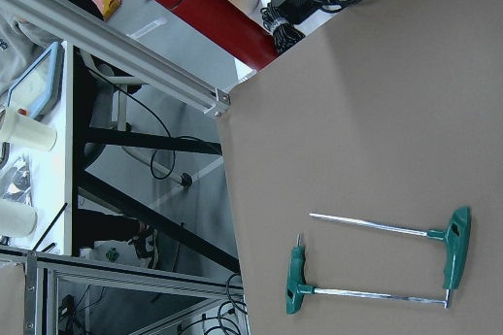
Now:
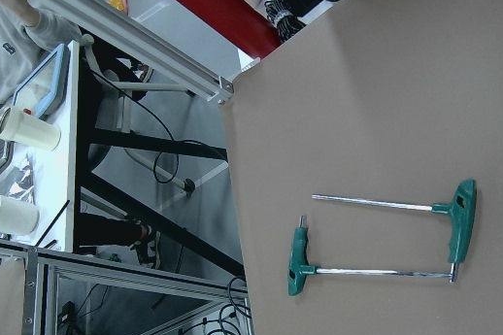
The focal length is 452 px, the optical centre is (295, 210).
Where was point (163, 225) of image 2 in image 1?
[161, 224]
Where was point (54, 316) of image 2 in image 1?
[55, 317]
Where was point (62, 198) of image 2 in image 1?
[60, 201]
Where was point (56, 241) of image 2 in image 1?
[55, 244]
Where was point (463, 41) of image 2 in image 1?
[460, 63]
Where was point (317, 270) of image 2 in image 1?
[314, 290]
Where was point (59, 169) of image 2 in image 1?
[56, 171]
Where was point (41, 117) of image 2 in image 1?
[36, 117]
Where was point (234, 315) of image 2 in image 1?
[233, 311]
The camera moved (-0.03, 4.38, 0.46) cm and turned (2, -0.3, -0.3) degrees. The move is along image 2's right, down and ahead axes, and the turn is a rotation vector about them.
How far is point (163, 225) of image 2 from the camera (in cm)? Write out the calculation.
In image 1: (161, 224)
Lens distortion: small
With the camera's turn undone = (161, 224) rotated by (-2, 0.3, 0.3) degrees = (163, 239)
Parallax in y = 239 - 225 = 14 px
Pixels from centre = 239 - 210 = 29 px
Depth = (focal length * move down - pixels from centre * move ahead) / parallax = (452 * 4.38 - 29 * 0.46) / 14 = (1979.76 - 13.34) / 14 = 1966.42 / 14 = 140.5 cm
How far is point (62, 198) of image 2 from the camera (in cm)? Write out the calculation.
In image 1: (60, 201)
Lens distortion: small
With the camera's turn undone = (60, 201) rotated by (-2, 0.3, 0.3) degrees = (63, 216)
Parallax in y = 216 - 198 = 18 px
Pixels from centre = 216 - 210 = 6 px
Depth = (focal length * move down - pixels from centre * move ahead) / parallax = (452 * 4.38 - 6 * 0.46) / 18 = (1979.76 - 2.76) / 18 = 1977 / 18 = 109.8 cm
